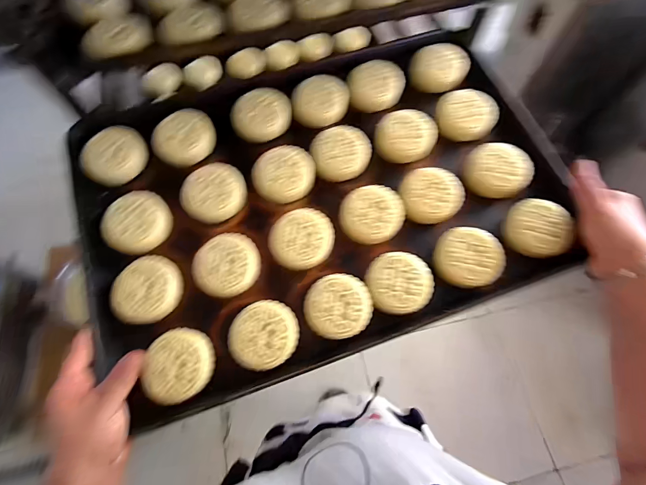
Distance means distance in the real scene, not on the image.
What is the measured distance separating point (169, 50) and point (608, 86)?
176.5cm

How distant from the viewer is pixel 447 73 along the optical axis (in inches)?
19.42

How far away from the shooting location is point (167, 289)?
0.388 metres

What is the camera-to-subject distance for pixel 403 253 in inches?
15.72

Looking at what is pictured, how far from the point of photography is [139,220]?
0.411m

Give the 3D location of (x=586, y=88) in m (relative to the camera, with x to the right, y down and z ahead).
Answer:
(1.117, -0.654, 1.434)

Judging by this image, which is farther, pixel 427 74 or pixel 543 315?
pixel 543 315

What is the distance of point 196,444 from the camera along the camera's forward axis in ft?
4.137

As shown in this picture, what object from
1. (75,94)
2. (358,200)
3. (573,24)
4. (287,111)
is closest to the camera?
(358,200)

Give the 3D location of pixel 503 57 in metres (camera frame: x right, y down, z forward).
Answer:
(0.822, -0.839, 1.534)

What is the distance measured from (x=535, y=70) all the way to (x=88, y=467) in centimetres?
180.5

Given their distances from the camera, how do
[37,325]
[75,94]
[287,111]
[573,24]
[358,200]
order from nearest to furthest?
1. [358,200]
2. [287,111]
3. [75,94]
4. [37,325]
5. [573,24]

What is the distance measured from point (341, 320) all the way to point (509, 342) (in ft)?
4.397

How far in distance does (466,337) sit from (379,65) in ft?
4.300

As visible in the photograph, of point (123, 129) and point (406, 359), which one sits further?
point (406, 359)

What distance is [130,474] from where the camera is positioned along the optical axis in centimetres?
120.4

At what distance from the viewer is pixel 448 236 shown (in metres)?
0.409

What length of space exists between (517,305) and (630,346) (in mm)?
1174

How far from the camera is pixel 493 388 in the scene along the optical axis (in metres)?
1.436

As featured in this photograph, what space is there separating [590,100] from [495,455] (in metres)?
1.559

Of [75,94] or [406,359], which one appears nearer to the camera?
[75,94]

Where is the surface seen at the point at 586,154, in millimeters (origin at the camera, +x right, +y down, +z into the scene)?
(1366, -454, 1752)

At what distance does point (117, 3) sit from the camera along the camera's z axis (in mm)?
463
